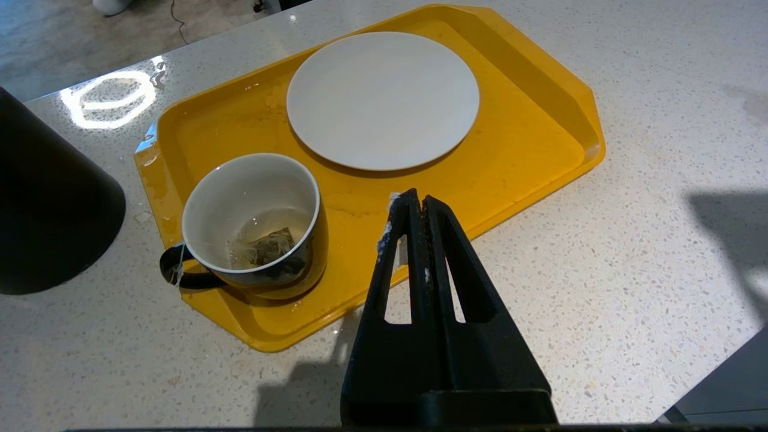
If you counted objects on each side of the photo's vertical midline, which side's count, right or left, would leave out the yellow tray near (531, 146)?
left

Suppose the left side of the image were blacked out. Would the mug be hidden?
yes

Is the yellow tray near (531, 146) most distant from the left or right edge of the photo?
left

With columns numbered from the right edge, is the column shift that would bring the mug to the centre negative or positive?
negative

